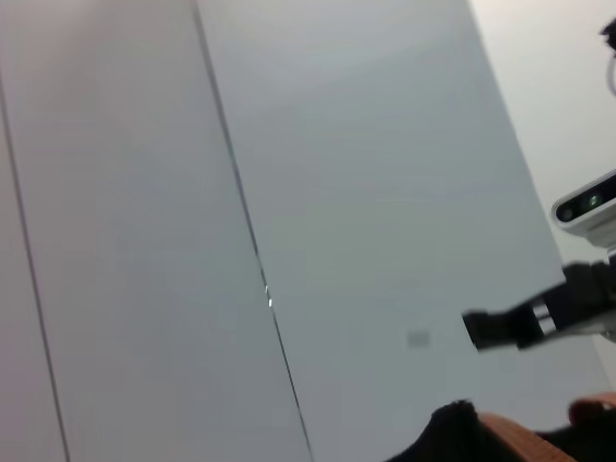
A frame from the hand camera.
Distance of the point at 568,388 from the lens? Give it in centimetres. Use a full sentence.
The point at 568,388 lies at roughly 84.8 cm from the camera.
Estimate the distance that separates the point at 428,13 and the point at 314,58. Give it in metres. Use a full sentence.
The 3D distance between the point at 428,13 and the point at 314,58 comes to 0.180 m.
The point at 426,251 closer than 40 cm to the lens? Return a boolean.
False
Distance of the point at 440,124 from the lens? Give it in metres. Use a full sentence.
The estimated depth of the point at 440,124 from the camera is 0.953 m.
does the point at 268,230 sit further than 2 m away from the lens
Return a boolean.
False
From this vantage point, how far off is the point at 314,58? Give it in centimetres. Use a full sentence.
Along the camera's viewing axis, the point at 314,58 is 103.5 cm out.
